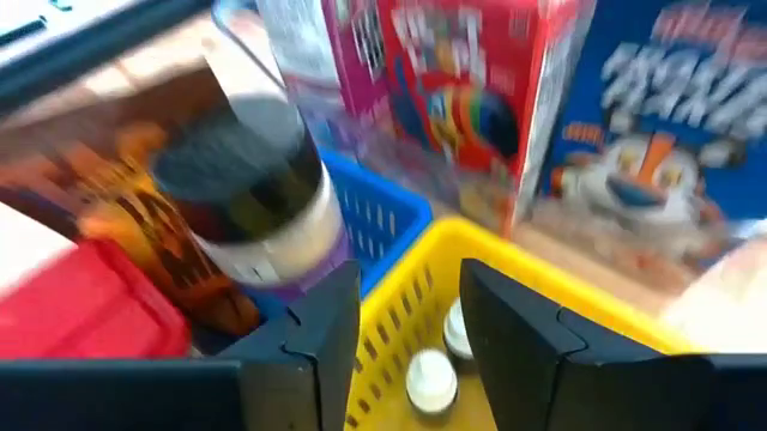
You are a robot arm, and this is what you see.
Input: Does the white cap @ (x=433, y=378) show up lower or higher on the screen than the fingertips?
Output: In the image, the white cap @ (x=433, y=378) appears lower than the fingertips.
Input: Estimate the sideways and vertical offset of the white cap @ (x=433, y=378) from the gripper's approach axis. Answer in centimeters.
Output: Move 0.6 cm right and 4.1 cm down.
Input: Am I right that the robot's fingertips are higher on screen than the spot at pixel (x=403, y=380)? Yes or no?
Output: Yes.
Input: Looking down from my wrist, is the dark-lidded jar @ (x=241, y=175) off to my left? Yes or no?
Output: yes
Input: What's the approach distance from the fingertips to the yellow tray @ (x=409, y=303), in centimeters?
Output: 2.9 cm in the pointing direction.
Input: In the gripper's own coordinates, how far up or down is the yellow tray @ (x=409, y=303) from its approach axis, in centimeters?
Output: It's 2.7 cm down in the gripper's frame.
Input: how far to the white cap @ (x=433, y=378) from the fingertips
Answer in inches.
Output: Around 1.6 in, I'd say.
